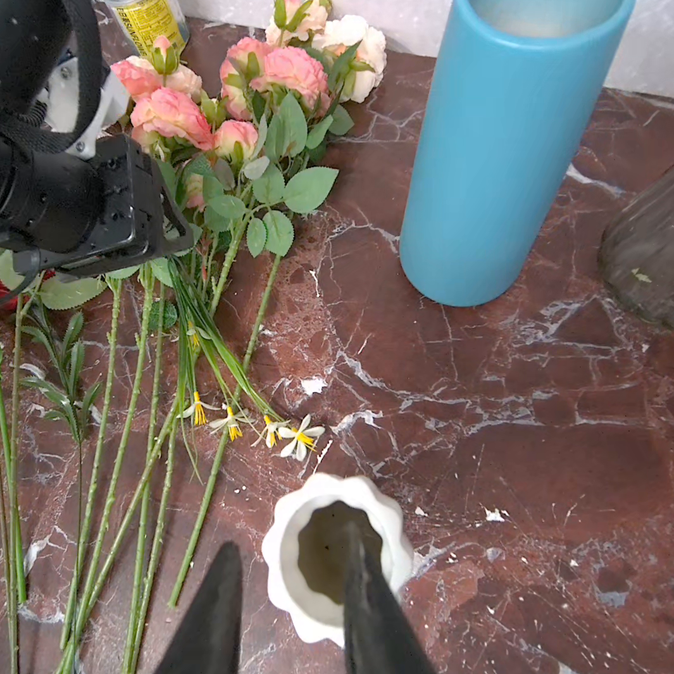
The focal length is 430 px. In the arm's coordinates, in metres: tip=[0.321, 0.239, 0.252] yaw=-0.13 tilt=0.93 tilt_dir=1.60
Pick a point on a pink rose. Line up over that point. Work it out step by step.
Pink rose: at (166, 112)
Spot straight below the gripper: (329, 552)
Error right in the picture ≈ -0.150 m
Error up in the picture ≈ 0.331 m
Picture right, in the arm's axes = (cos(yaw), sin(yaw)) = (cos(-0.13), sin(-0.13)) = (0.992, -0.130)
Picture up, in the arm's axes = (-sin(yaw), cos(yaw)) = (0.130, 0.992)
Move = error right × picture right + error up × picture up = -0.150 × (0.992, -0.130) + 0.331 × (0.130, 0.992) = (-0.106, 0.348) m
New position = tip + move = (0.321, 0.239) + (-0.106, 0.348) = (0.215, 0.587) m
Length of the move = √((-0.106)² + 0.348²) = 0.364 m
Lined up before the move (within 0.02 m)? 0.364 ≥ 0.02, so no
